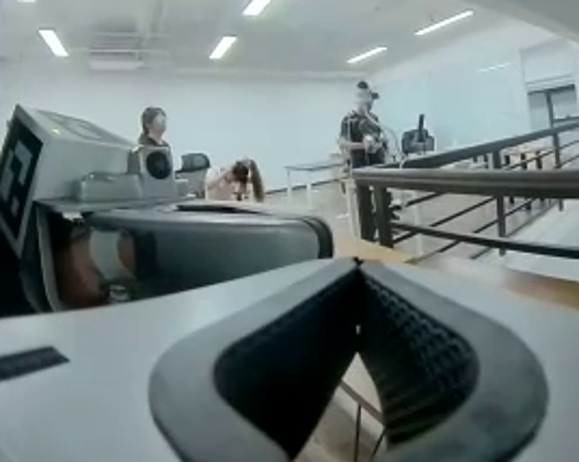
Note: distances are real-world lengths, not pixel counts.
### How far is the spot at x=223, y=85 located from the spot at x=472, y=96? No need to be exact.
Roughly 4.8 m.

### Is the spot at x=500, y=132 less than 12 m away from where the picture was taken? Reply YES or NO.
YES.

### So how far away from us is the spot at x=189, y=20 in this picture? No need to be exact.
Roughly 4.9 m.

